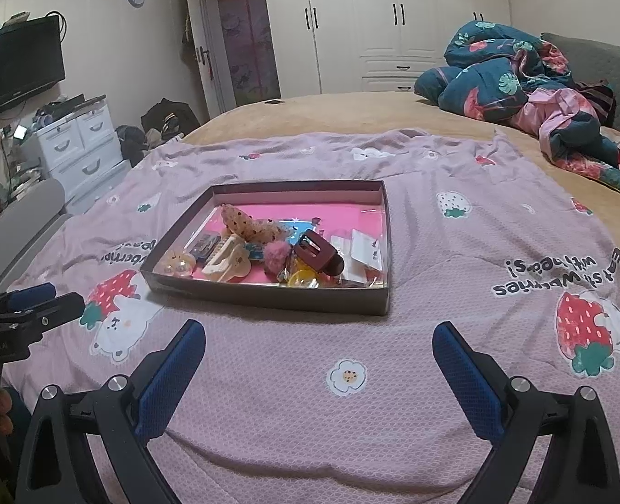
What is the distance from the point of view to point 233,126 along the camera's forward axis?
108.8 centimetres

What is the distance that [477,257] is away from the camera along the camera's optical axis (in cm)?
29.9

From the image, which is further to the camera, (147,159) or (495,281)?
(147,159)

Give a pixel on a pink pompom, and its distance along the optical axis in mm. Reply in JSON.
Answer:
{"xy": [278, 253], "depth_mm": 320}

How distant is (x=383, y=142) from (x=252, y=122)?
2.289 feet

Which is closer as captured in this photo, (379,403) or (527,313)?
(379,403)

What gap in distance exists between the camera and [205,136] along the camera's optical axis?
3.307ft

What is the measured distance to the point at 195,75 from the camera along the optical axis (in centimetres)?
248.0

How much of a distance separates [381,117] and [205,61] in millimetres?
2242

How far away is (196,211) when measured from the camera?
44.5 cm

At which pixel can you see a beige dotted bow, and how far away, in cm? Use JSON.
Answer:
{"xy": [248, 224], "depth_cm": 33.8}

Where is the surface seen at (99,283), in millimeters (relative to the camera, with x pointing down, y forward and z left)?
(52, 353, 335)

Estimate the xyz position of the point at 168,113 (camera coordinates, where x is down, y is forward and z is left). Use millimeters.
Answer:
(-1167, 1959, 1215)

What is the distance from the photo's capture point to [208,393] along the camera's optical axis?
21.9 cm

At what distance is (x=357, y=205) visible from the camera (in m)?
0.440

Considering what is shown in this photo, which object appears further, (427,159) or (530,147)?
(530,147)

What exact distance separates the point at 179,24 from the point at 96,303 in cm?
313.4

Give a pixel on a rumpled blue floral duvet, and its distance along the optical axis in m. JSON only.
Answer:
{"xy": [510, 73], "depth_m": 0.708}

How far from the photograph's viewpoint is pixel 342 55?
212.2 centimetres

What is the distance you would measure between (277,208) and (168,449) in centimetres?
37.9
